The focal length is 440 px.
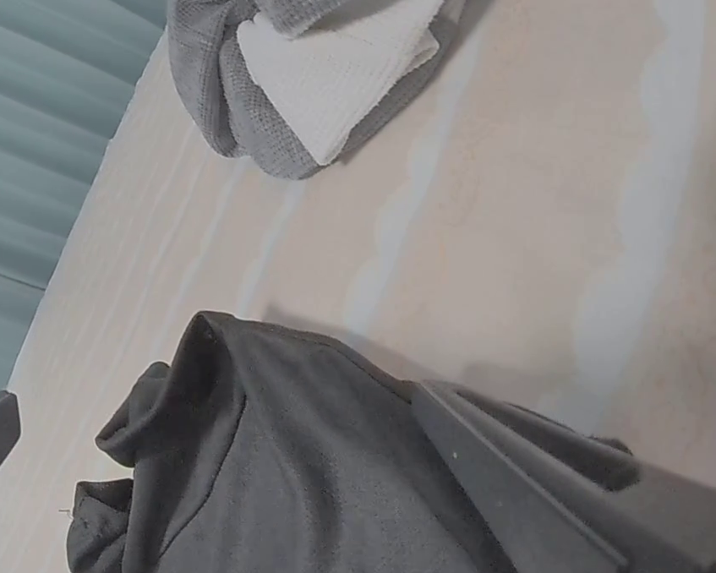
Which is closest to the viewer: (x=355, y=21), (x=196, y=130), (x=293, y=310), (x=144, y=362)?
(x=355, y=21)

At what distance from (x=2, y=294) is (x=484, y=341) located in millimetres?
1643

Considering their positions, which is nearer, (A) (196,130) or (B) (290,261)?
(B) (290,261)

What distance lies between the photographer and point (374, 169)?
0.568 feet

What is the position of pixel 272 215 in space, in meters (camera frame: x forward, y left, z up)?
(0.220, 0.043, 0.035)

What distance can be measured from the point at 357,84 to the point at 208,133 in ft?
0.46

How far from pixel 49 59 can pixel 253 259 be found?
4.167ft

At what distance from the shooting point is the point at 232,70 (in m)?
0.20

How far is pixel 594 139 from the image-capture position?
113mm

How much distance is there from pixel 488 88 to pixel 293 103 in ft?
0.26

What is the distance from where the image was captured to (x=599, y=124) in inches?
4.40

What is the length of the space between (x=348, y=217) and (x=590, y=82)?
0.10 m

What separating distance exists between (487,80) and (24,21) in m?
1.38

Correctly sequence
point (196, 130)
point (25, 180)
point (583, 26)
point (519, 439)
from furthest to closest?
point (25, 180) > point (196, 130) > point (583, 26) > point (519, 439)

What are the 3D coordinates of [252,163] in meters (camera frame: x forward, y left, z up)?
(0.254, 0.062, 0.074)

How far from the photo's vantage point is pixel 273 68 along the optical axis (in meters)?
0.17

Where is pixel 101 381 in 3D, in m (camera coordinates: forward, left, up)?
(0.346, 0.217, -0.094)

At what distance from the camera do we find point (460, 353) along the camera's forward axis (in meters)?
0.13

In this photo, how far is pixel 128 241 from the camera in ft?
1.39

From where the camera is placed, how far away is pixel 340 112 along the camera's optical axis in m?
0.16

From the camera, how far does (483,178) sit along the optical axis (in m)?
0.14

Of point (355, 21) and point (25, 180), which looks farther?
point (25, 180)

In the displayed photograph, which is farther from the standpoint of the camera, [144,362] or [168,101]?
[168,101]
